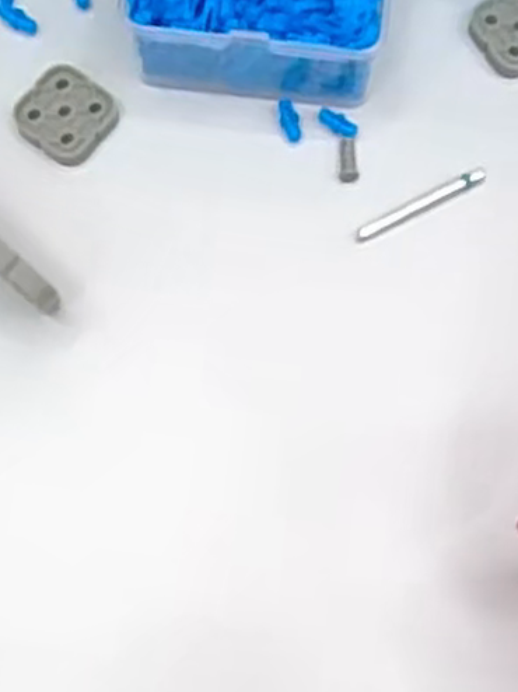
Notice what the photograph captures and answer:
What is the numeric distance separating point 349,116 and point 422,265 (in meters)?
0.051

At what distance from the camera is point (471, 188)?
294 mm

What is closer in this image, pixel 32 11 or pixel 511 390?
pixel 511 390

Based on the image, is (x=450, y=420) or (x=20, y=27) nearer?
(x=450, y=420)

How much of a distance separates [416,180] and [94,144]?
0.096 metres

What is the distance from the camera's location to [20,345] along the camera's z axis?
0.928 feet

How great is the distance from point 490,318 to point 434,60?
0.269 feet

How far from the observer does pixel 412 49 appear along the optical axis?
30.7 cm

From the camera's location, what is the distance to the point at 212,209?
296mm

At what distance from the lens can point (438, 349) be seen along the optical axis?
28.2 cm

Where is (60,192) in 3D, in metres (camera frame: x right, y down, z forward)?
(-0.057, -0.044, 0.294)

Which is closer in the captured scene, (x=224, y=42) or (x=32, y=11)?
(x=224, y=42)

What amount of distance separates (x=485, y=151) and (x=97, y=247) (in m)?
0.118

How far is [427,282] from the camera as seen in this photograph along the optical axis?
0.943 feet

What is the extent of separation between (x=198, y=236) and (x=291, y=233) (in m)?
0.028

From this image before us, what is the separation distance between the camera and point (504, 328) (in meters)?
0.284

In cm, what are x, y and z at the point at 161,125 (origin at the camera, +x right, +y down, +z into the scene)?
(-2.9, -6.5, 30.2)

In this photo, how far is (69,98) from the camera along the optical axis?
300 mm

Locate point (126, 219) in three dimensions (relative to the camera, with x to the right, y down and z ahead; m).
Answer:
(-0.039, -0.037, 0.293)

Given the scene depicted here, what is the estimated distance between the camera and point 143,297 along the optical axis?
0.288m

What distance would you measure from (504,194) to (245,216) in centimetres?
7.7
